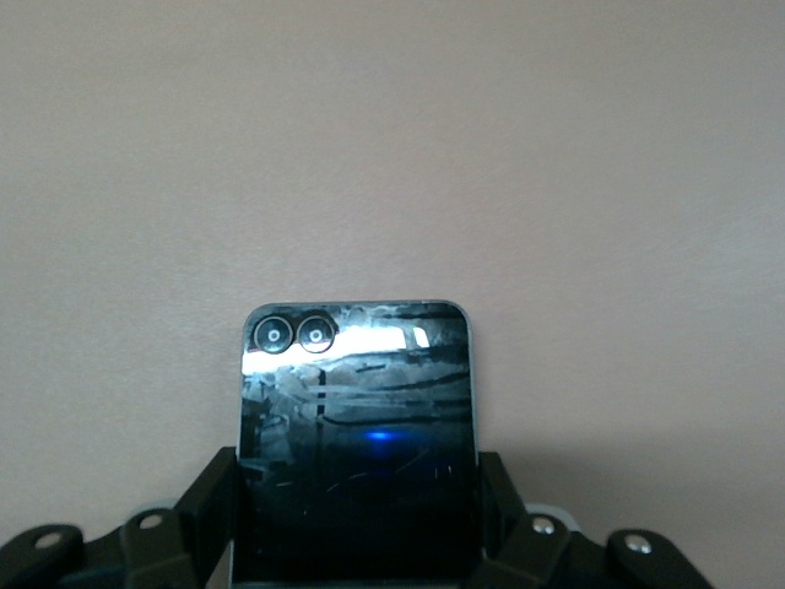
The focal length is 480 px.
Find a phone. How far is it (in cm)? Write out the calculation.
Position in the image: (358, 447)
Edges: (238, 444), (475, 440)
Size in pixels = √((475 − 238)² + (444 − 440)²) = 237 px
True size ≈ 7.1 cm
Distance = focal length × true size / size in pixels = 480 × 7.1 / 237 = 14.4 cm
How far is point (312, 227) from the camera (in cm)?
17.7
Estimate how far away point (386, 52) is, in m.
0.19
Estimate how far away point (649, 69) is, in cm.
19.1
